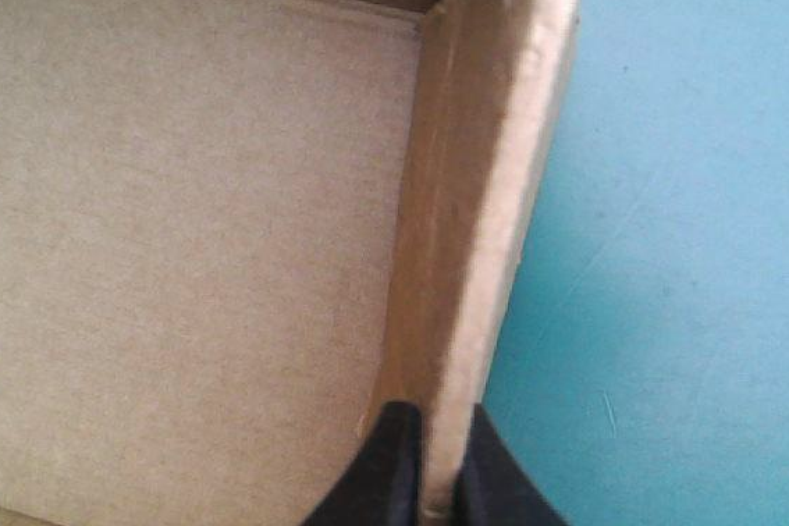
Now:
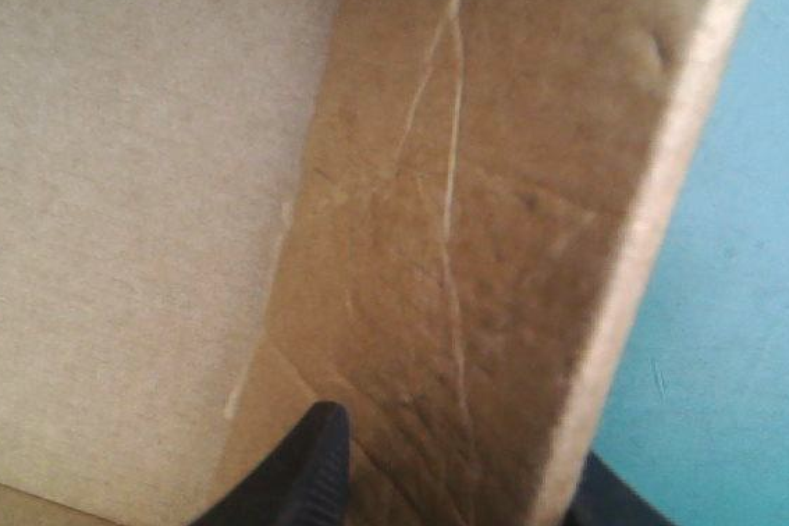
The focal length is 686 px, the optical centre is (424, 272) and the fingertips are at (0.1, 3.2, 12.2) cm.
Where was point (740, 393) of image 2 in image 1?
[684, 422]
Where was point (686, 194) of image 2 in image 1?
[623, 241]
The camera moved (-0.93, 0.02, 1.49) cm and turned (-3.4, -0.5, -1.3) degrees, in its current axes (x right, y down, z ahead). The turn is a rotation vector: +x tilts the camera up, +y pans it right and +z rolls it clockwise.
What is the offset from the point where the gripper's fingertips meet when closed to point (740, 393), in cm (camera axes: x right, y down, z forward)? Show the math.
Match in image 1: (684, 422)
Lens distortion: small
Corrected for the turn = (684, 422) rotated by (3.4, 0.5, 1.3) degrees = (685, 386)
Shift in x = 685 - 740 = -55 px
Pixels from centre = 685 - 424 = 261 px
Depth = (focal length * move right - pixels from centre * move ahead) / shift = (686 * (-0.93) - 261 * 1.49) / (-55) = (-637.98 - 388.89) / (-55) = -1026.87 / (-55) = 18.7 cm
Right of the camera = (x - centre x) * depth / focal length = (740 - 424) * 18.7 / 686 = 8.6 cm
Down from the camera = (y - centre y) * depth / focal length = (393 - 272) * 18.7 / 686 = 3.3 cm
Offset = (right, down, depth) - fingertips = (8.6, 3.3, 18.7) - (0.1, 3.2, 12.2) = (8.5, 0.1, 6.5) cm
Between the fingers? no
